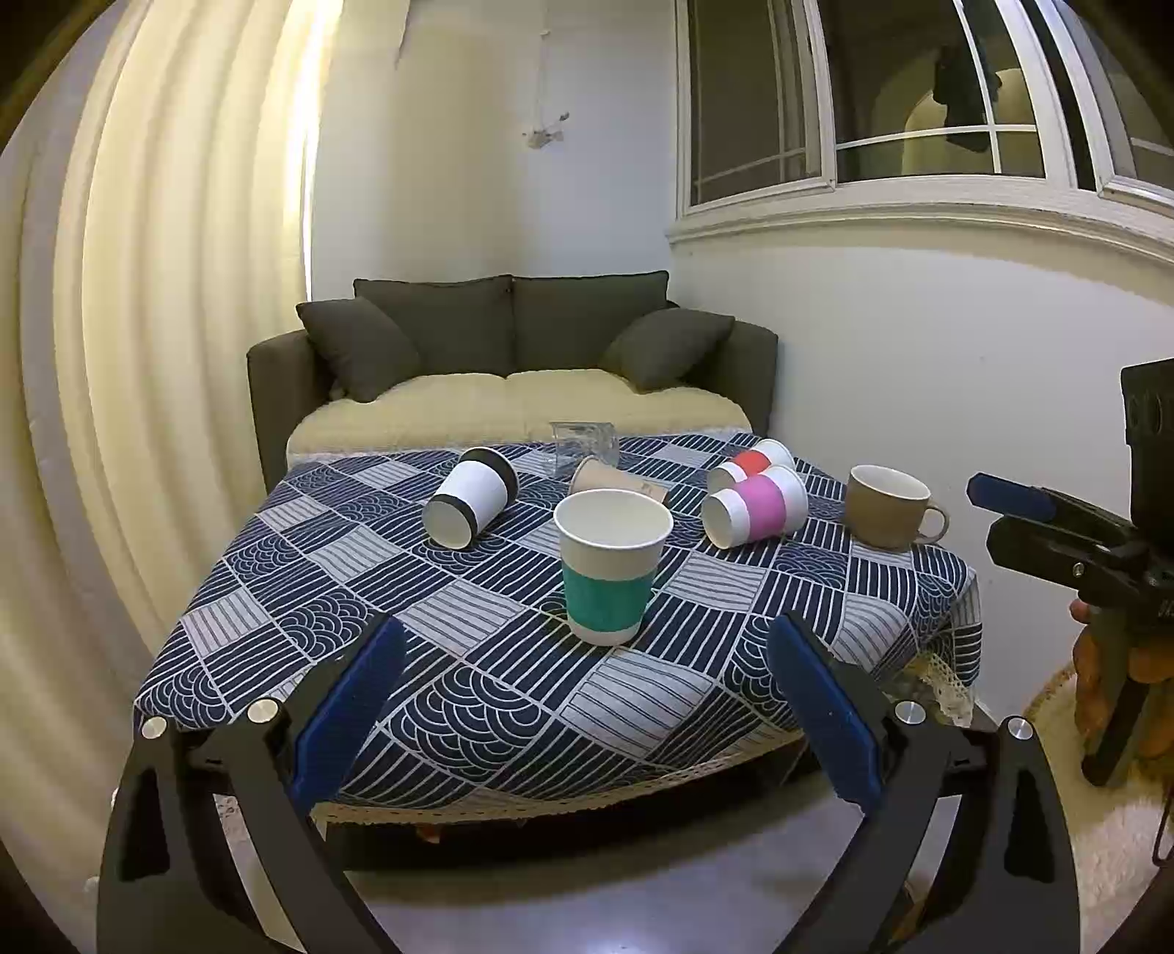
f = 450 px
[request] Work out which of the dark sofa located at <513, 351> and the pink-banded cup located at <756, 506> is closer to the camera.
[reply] pink-banded cup
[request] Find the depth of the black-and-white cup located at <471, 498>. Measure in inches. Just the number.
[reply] 16.0
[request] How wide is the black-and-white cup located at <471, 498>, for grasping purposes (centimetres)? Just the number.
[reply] 6.2
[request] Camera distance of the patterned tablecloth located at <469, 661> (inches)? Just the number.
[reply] 11.0
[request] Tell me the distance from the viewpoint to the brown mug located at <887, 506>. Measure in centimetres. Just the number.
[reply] 39.6
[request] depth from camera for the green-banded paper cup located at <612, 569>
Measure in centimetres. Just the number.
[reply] 26.6
